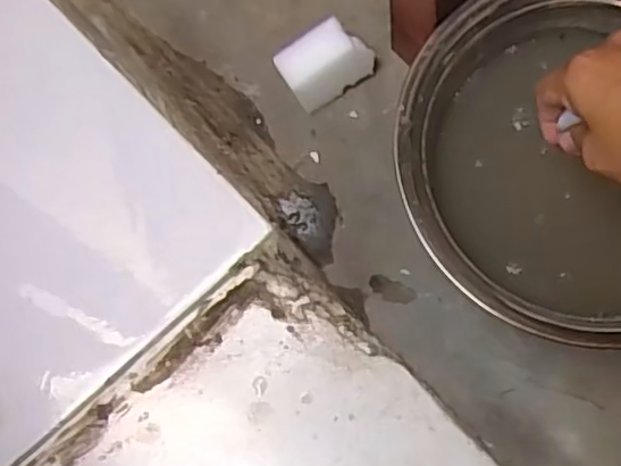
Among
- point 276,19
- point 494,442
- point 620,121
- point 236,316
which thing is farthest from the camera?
point 276,19

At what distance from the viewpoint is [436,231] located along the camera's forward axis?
1.291 ft

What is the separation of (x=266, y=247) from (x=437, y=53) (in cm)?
16.5

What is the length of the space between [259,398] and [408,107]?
20.1 centimetres

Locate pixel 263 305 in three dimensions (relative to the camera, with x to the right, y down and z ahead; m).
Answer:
(-0.028, 0.047, 0.463)

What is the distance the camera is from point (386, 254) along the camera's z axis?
46.4cm

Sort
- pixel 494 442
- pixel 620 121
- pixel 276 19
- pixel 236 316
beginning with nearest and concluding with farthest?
pixel 620 121 → pixel 494 442 → pixel 236 316 → pixel 276 19

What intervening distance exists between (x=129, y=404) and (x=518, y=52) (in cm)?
33.1

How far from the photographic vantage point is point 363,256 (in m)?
0.465

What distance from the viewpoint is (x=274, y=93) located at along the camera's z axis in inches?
19.85

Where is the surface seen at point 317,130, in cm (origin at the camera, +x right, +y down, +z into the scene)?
(0.7, -6.9, 49.4)

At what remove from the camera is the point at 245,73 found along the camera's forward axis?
51.2 cm

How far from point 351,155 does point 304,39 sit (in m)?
0.080

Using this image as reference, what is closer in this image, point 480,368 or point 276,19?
point 480,368

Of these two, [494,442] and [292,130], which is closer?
[494,442]

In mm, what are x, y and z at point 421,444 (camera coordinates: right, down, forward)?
(69, 131, 422)

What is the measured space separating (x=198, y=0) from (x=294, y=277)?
212 mm

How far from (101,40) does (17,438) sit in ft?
0.898

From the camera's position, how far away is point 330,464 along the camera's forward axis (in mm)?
427

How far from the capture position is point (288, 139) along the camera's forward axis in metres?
0.495

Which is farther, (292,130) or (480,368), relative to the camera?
(292,130)

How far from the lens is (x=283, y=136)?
19.54 inches

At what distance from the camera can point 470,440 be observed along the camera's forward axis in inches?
16.52
